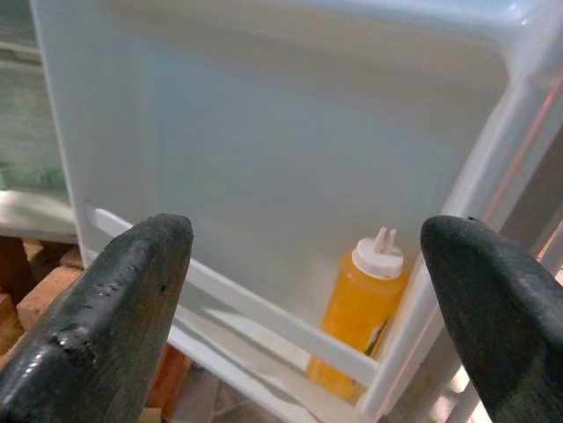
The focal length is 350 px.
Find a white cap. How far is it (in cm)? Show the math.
Pixel: (376, 257)
Opposite edges: (352, 253), (402, 253)
Size in the image = 402 - 352 = 50 px
Actual size ≈ 3.6 cm
Depth = focal length * actual size / size in the image = 350 * 3.6 / 50 = 25.2 cm
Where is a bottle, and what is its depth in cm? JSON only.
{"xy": [372, 279], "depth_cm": 25.5}
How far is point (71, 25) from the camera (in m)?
0.277
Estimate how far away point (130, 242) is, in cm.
7.4
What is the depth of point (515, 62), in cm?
15.1
